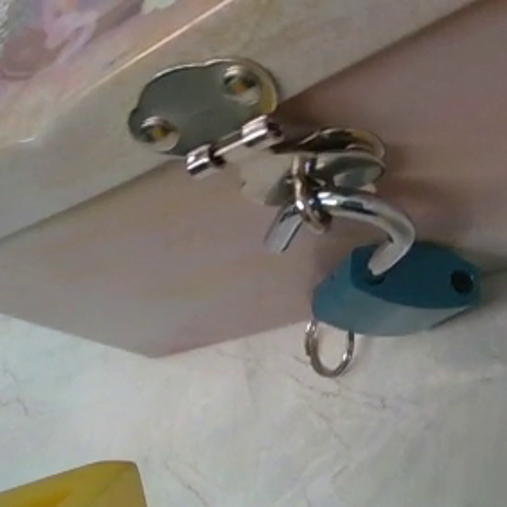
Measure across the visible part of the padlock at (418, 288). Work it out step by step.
Physical size ≈ 3.1 cm
Opposite edges: (317, 288), (479, 288)
Apparent size = 479 - 317 = 162 px
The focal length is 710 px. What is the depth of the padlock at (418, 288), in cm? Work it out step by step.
Distance = focal length × physical size / apparent size = 710 × 3.1 / 162 = 13.6 cm
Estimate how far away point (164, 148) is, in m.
0.10
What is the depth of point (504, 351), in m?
0.14
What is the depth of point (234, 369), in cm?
18.1
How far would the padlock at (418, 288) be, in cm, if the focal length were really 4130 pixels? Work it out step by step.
Distance = focal length × physical size / apparent size = 4130 × 3.1 / 162 = 79.0 cm
